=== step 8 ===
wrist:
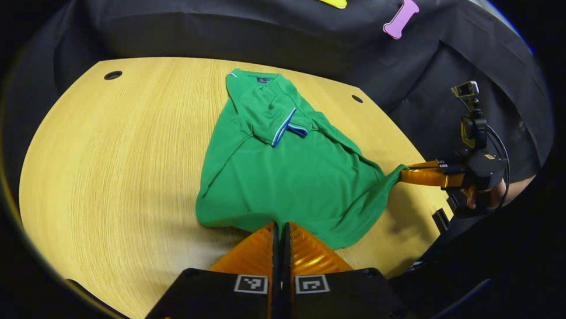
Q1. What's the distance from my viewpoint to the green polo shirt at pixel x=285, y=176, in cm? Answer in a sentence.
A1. I'd estimate 24.9 centimeters.

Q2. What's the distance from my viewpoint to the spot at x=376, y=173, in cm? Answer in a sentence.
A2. It's about 31.2 centimeters away.

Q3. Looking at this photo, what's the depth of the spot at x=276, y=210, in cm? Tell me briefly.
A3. Roughly 20.9 centimeters from the viewpoint.

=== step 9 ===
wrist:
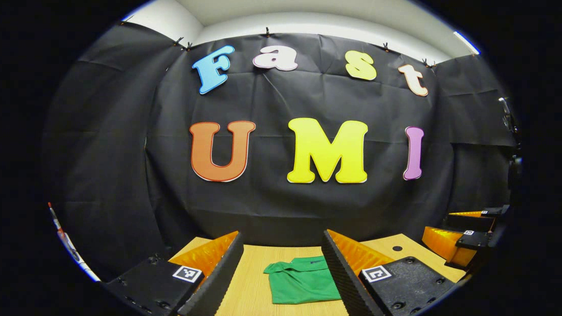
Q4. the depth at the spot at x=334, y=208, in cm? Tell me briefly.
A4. About 58.9 centimeters from the camera.

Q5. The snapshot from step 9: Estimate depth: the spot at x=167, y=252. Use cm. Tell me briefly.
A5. Around 56.1 centimeters.

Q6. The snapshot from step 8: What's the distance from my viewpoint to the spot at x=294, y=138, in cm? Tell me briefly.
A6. Approximately 30.8 centimeters.

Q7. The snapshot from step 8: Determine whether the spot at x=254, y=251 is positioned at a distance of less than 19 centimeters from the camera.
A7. yes

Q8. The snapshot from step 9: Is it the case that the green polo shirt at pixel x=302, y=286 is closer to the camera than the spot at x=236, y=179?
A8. yes

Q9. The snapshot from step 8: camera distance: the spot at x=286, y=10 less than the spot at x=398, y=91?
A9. yes

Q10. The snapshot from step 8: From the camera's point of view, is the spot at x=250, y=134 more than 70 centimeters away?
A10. no

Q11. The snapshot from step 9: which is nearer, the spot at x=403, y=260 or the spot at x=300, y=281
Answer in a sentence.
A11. The spot at x=403, y=260 is in front.

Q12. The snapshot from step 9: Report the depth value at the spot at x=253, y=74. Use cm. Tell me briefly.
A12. 64.1 centimeters or so.

